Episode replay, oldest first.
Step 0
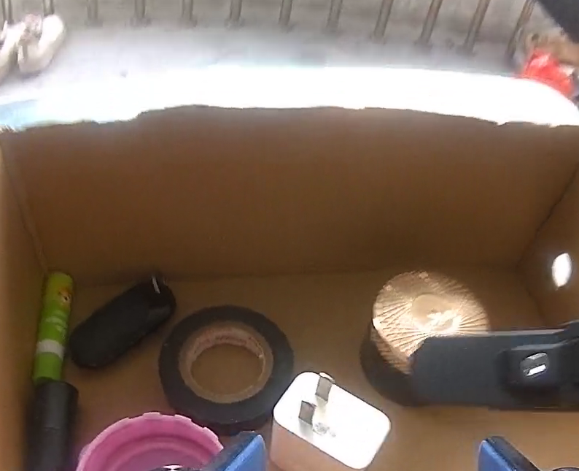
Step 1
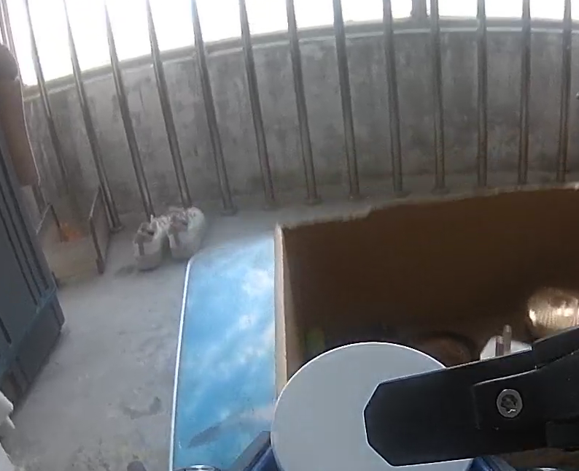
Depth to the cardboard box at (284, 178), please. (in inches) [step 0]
10.7
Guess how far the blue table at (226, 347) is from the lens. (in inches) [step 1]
18.1
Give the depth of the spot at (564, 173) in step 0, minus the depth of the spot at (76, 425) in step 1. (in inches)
-29.2
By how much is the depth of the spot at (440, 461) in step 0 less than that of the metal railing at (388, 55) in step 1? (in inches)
54.3
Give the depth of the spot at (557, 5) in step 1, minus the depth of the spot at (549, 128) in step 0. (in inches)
47.6
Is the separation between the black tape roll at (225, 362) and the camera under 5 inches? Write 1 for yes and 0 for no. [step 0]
0
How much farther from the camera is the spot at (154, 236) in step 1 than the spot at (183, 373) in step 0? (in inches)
52.7
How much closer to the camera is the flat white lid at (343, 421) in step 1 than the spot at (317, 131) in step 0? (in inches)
5.4
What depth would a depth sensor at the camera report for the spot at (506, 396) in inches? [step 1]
3.1
